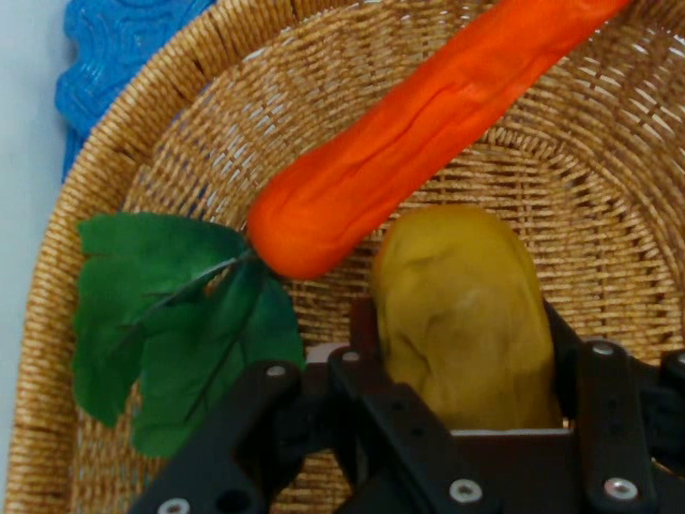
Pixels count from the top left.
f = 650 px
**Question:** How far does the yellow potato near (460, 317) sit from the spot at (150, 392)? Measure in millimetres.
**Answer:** roughly 138mm

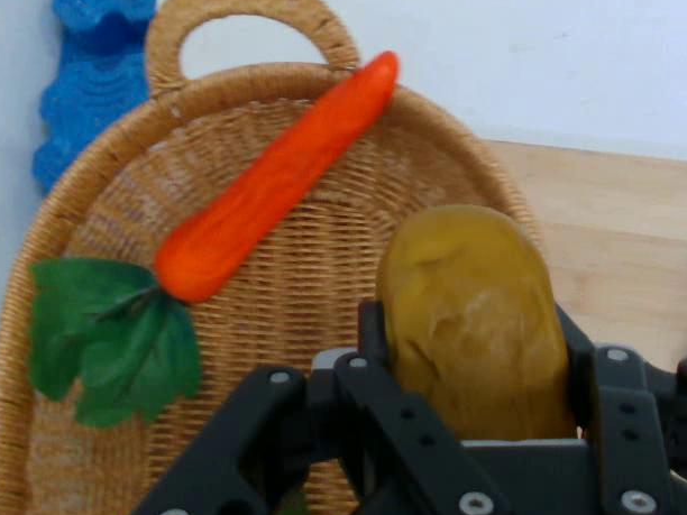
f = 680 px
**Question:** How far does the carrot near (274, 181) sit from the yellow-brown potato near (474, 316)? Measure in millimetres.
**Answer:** roughly 196mm

